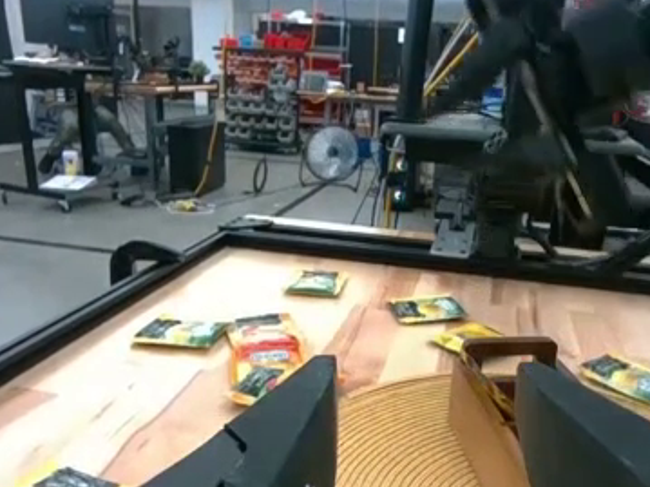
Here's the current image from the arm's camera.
Is the point at (355, 154) at less than 2 m from the camera? True or false?
False.
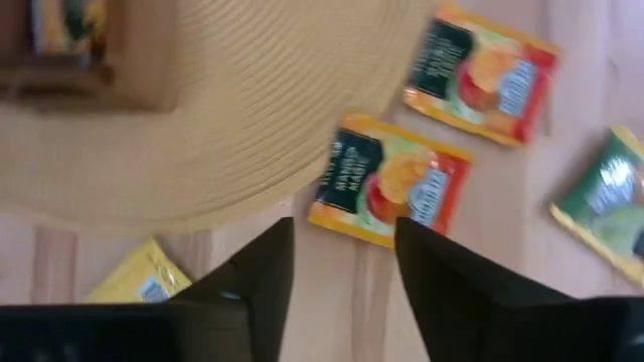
Is the point at (26, 273) at less than 0.1 m from the camera? True or false?
False.
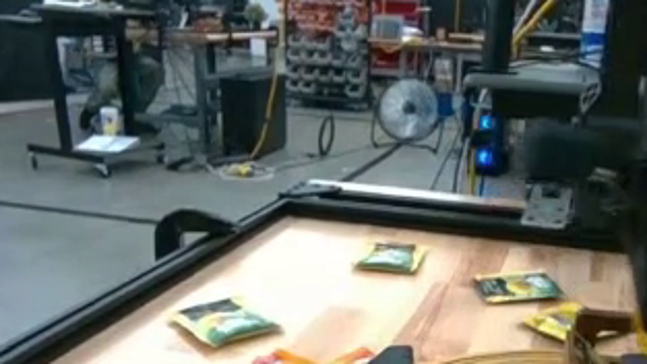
Is the point at (253, 100) at less than 5.9 m from the camera? True or false?
True.
